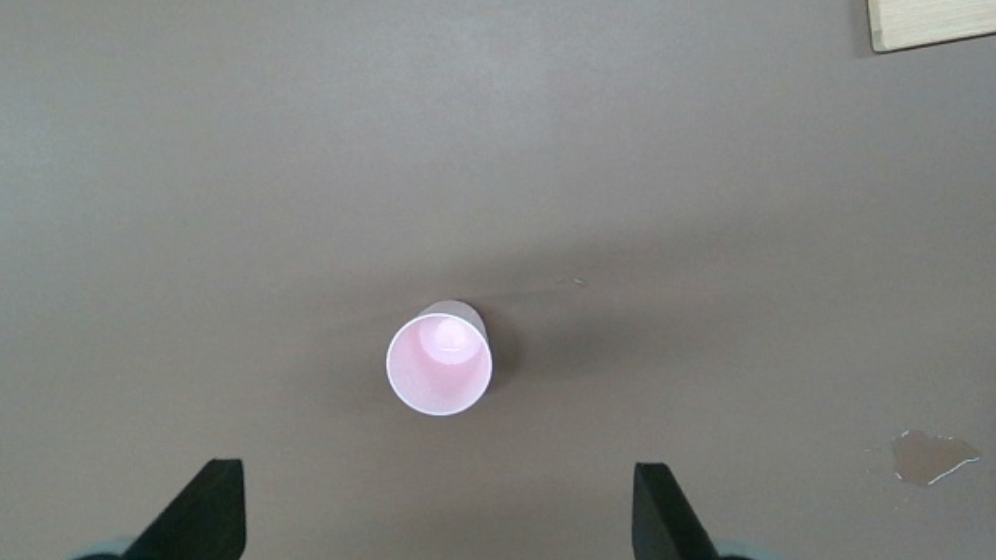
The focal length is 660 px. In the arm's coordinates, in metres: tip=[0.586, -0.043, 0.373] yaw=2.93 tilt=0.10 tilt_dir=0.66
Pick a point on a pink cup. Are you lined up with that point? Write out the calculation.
Pink cup: at (438, 356)
Going straight down, the gripper lands at: (500, 230)
Error right in the picture ≈ -0.053 m
Error up in the picture ≈ -0.105 m
Picture right, in the arm's axes = (cos(yaw), sin(yaw)) = (cos(2.93), sin(2.93)) = (-0.978, 0.210)
Picture up, in the arm's axes = (-sin(yaw), cos(yaw)) = (-0.210, -0.978)
Move = error right · picture right + error up · picture up = -0.053 · (-0.978, 0.210) + (-0.105) · (-0.210, -0.978) = (0.074, 0.092) m
New position = tip + move = (0.586, -0.043) + (0.074, 0.092) = (0.660, 0.049) m
Distance to move = √(0.074² + 0.092²) = 0.118 m
Lined up (within 0.02 m)? 0.118 ≥ 0.02, so no
